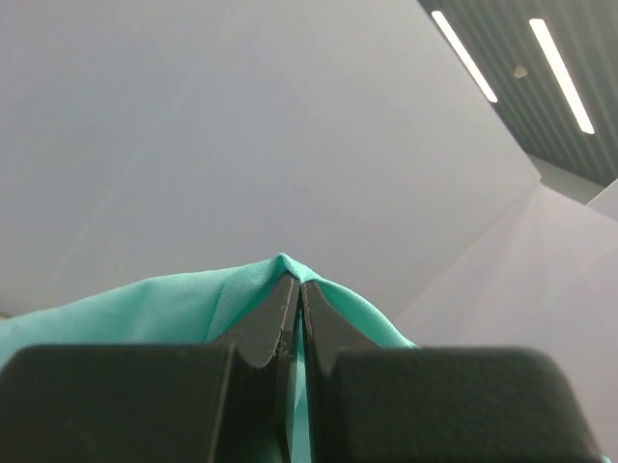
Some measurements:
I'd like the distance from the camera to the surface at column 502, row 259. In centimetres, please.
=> I'd estimate 103.6 centimetres.
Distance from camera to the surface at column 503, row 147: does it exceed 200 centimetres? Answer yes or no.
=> no
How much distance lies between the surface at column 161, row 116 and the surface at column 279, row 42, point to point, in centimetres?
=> The distance is about 24.8 centimetres.
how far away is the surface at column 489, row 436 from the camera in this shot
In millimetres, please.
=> Around 28 millimetres.
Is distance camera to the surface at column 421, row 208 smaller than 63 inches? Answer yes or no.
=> yes
